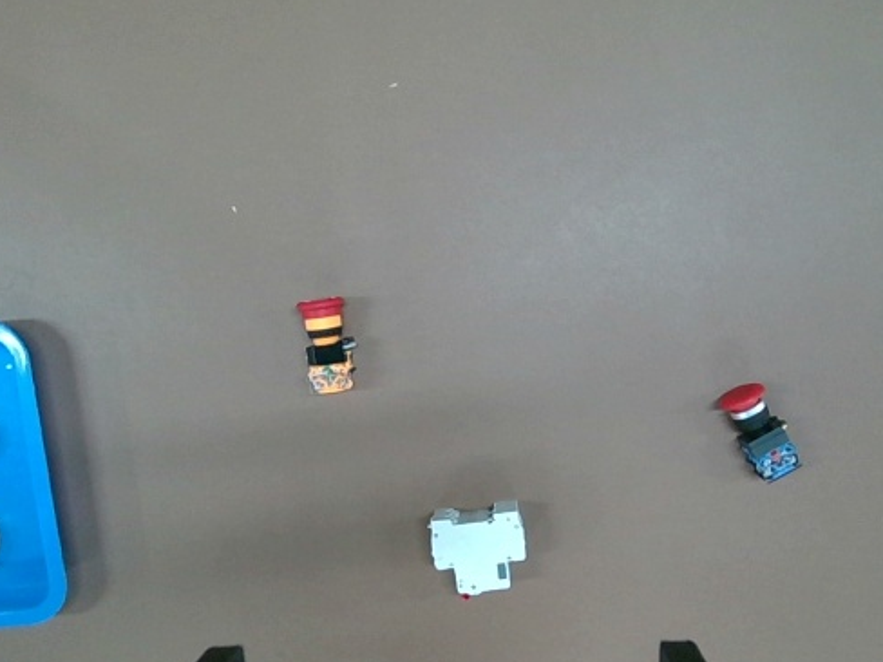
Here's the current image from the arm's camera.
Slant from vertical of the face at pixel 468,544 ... 89 degrees
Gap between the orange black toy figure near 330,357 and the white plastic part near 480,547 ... 125 mm
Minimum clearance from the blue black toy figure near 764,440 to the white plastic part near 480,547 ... 187 mm
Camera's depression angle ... 84 degrees
